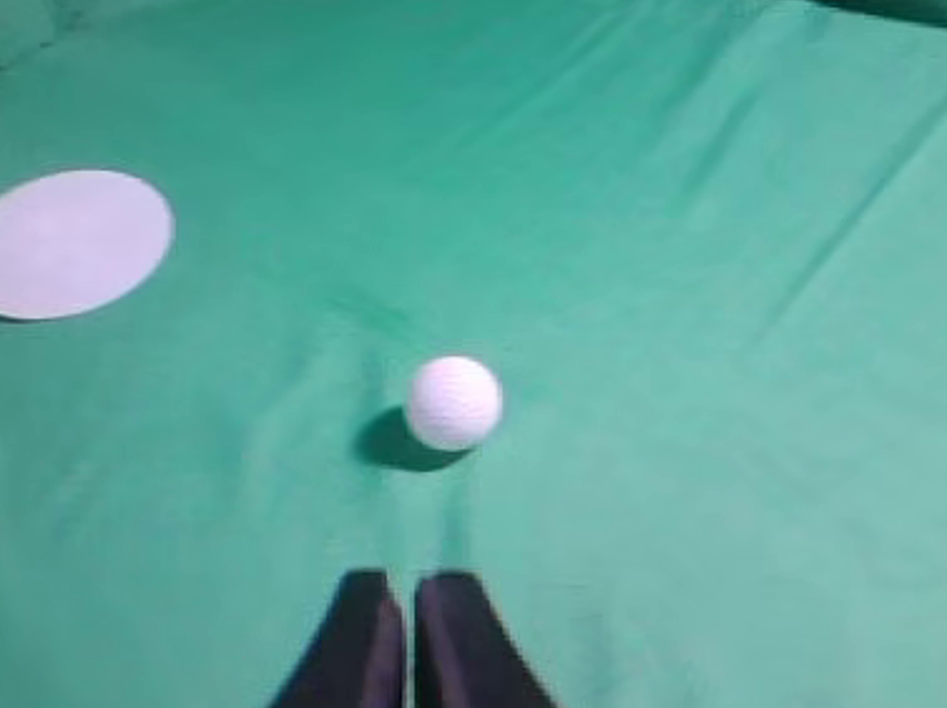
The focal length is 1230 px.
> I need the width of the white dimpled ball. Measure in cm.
about 3.9 centimetres
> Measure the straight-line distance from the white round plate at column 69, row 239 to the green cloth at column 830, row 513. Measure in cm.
about 43.2 centimetres
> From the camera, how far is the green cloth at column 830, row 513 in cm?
about 47.0 centimetres
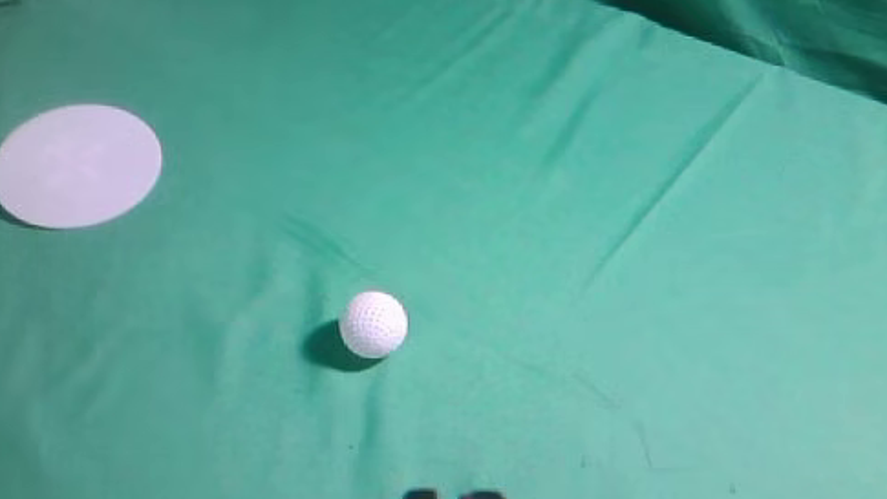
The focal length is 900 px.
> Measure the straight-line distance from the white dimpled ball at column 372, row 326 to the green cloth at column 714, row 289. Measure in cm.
about 21.8 centimetres
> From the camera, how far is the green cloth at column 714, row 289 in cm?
about 56.7 centimetres
